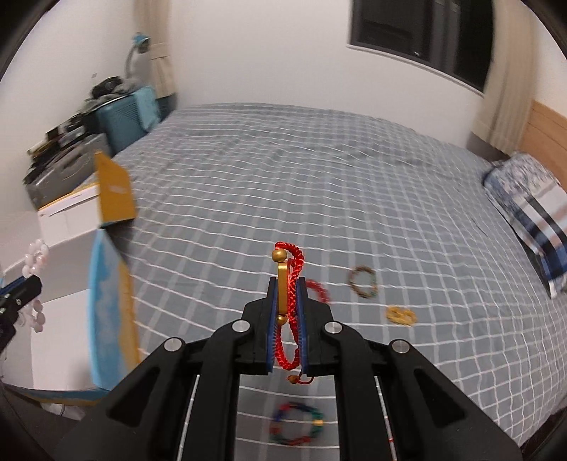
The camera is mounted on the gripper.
Question: Which is further off, pixel column 169, row 186 or pixel column 168, row 125?
Answer: pixel column 168, row 125

Question: What is the distance between the camera and pixel column 129, row 295 (inches)? A rough figure will do. Just the number.
Answer: 11

Question: Give me the range from the camera to pixel column 209, row 158. Answer in inches. A rough figure will do. Just the number.
Answer: 27

Question: From the camera's point of view, how much farther is pixel column 272, row 273 than pixel column 286, row 389 (inches)? A rough figure will do. Just the number.
Answer: 5

Question: How far is it from pixel column 332, row 276 over to pixel column 286, row 389 (inches)? A rough figure will do. Just the number.
Answer: 8

